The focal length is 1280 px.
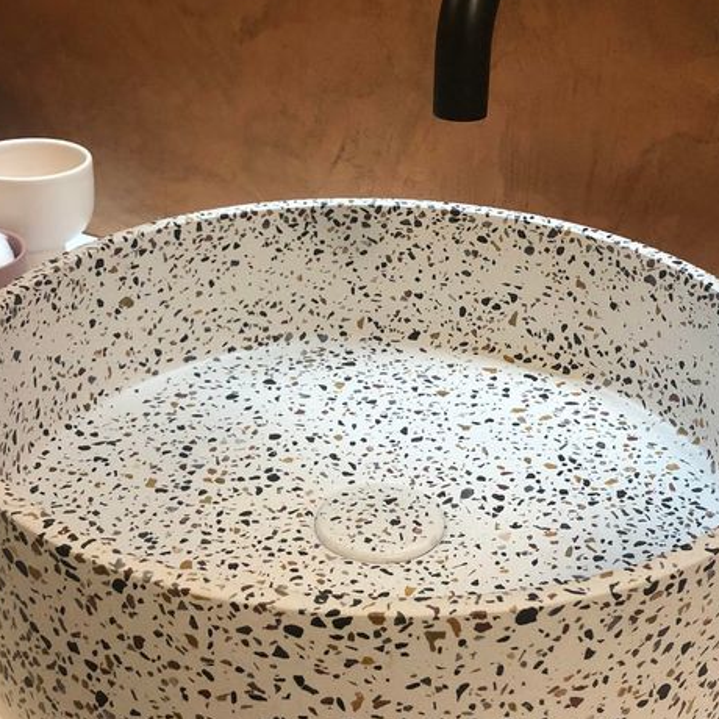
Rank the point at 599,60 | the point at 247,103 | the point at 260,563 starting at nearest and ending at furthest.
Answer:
1. the point at 260,563
2. the point at 599,60
3. the point at 247,103

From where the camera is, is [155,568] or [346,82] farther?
[346,82]

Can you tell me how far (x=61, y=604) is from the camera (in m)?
0.58

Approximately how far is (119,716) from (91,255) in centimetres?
37

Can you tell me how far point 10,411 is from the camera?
83 cm

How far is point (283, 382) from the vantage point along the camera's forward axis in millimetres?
928

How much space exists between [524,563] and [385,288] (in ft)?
0.91

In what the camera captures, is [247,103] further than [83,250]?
Yes

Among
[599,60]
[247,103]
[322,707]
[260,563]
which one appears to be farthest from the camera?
[247,103]

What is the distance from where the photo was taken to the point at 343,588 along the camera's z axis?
734 mm

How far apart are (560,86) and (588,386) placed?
221mm

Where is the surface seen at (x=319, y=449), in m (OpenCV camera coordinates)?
(-0.03, 0.06, 0.86)

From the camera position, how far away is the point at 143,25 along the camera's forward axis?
3.61 ft

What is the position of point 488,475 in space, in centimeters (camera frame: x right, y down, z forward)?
(8, 8, 83)

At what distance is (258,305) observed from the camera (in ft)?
3.15

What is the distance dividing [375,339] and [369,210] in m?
0.10

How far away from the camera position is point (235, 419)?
2.91ft

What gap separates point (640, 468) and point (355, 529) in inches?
7.7

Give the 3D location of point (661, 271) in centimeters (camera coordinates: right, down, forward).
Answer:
(20, -6, 84)

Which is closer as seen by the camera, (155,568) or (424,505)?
(155,568)

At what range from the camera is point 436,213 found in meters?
0.92

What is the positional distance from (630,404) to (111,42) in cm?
56

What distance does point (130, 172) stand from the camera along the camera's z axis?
3.84 ft
